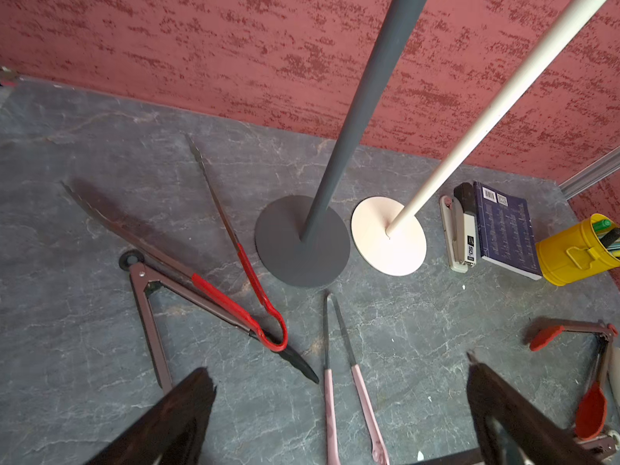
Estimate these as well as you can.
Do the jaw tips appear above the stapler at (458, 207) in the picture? No.
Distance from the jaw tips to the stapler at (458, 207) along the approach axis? 15.0in forward.
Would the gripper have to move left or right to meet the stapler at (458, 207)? Should be right.
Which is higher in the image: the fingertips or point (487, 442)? The fingertips are higher in the image.
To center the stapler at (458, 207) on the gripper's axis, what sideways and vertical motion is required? Shift 8.5in right and 3.6in down.
